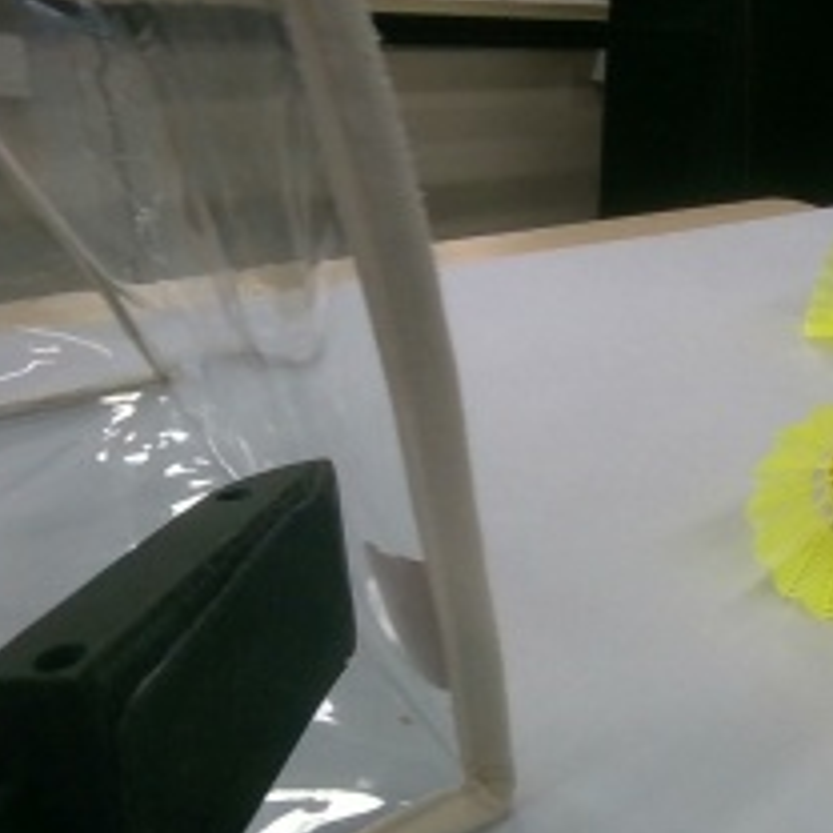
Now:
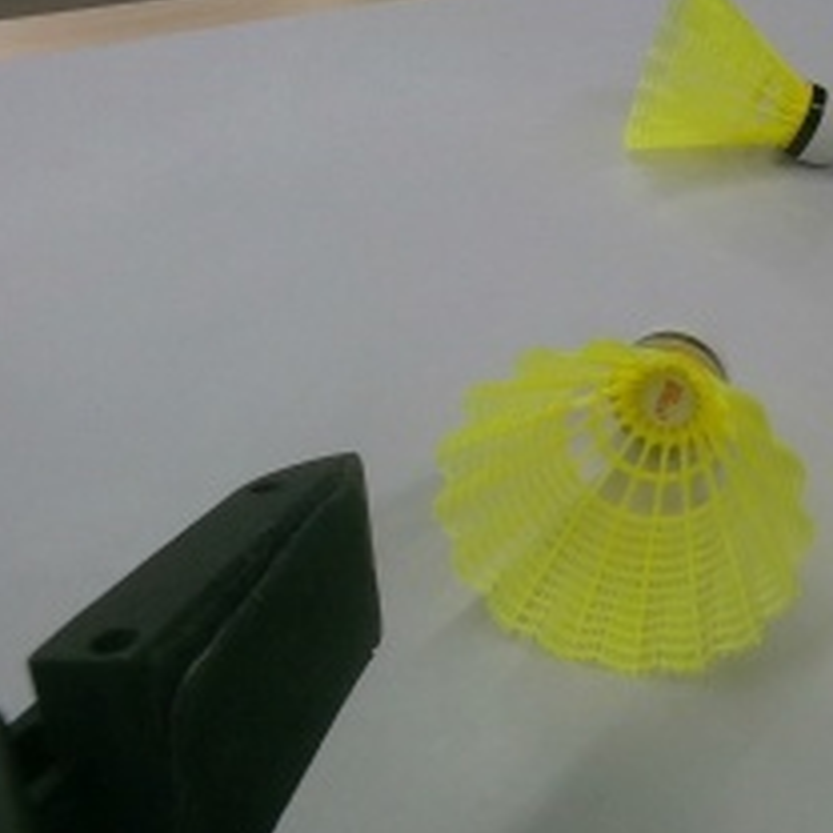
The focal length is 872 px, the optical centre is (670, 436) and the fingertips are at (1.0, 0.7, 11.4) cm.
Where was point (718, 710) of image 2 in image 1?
out of view
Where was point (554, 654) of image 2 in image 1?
[814, 613]
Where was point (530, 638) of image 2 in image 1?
[798, 602]
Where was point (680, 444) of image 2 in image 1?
out of view
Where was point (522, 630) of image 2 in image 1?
[793, 597]
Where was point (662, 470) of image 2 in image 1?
out of view
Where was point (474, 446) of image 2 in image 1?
[772, 474]
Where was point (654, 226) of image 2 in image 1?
out of view
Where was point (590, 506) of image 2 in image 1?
[827, 534]
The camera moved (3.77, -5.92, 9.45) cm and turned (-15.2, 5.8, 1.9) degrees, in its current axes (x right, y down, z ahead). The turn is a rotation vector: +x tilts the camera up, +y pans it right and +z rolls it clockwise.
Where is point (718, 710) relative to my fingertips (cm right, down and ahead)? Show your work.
In image 1: out of view, so can't triangulate
Depth ≈ 16.1 cm
Right of the camera = (x − centre x) × depth / focal length = (718 − 670) × 16.1 / 872 = 0.9 cm
Down from the camera = (y − centre y) × depth / focal length = (710 − 436) × 16.1 / 872 = 5.1 cm
Offset = (right, down, depth) − fingertips = (0.9, 5.1, 16.1) − (1.0, 0.7, 11.4) = (-0.1, 4.4, 4.7) cm
Would closing now pinch that exact spot? no
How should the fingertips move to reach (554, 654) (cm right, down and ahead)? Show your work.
In image 1: (814, 613)
Lens distortion: small
Without the rotation = (814, 613) rotated by (15.2, -5.8, -1.9) degrees = (724, 375)
Shift in y = 375 − 654 = -279 px
Pixels from centre = 375 − 436 = -61 px
Depth = (focal length × move down − pixels from centre × move ahead) / shift = (872 × (-5.92) − (-61) × 9.45) / (-279) = (-5162.24 − (-576.45)) / (-279) = -4585.79 / (-279) = 16.4 cm
Right of the camera = (x − centre x) × depth / focal length = (554 − 670) × 16.4 / 872 = -2.2 cm
Down from the camera = (y − centre y) × depth / focal length = (654 − 436) × 16.4 / 872 = 4.1 cm
Offset = (right, down, depth) − fingertips = (-2.2, 4.1, 16.4) − (1.0, 0.7, 11.4) = (-3.2, 3.4, 5.0) cm
Would closing now pinch that exact spot? no
